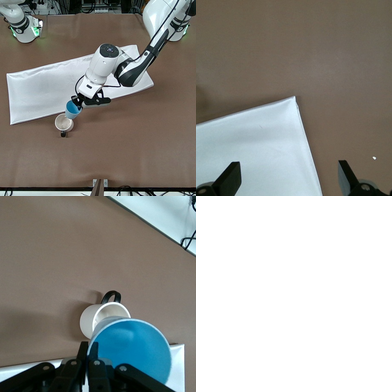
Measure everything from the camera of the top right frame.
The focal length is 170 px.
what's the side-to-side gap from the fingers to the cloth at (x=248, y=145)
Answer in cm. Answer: It's 13.1 cm left.
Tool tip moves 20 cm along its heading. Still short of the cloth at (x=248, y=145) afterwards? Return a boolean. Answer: True
